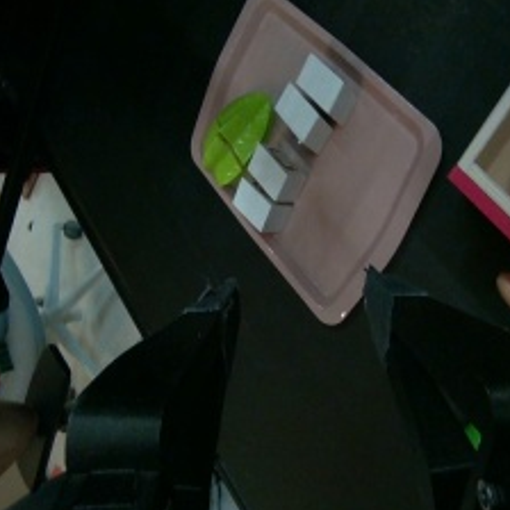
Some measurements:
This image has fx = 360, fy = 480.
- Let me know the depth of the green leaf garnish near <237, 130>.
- 36.1 centimetres
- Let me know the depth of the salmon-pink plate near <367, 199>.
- 32.4 centimetres
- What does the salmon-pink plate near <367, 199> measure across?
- 24.2 centimetres
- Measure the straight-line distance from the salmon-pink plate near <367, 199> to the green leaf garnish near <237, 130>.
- 13.9 centimetres
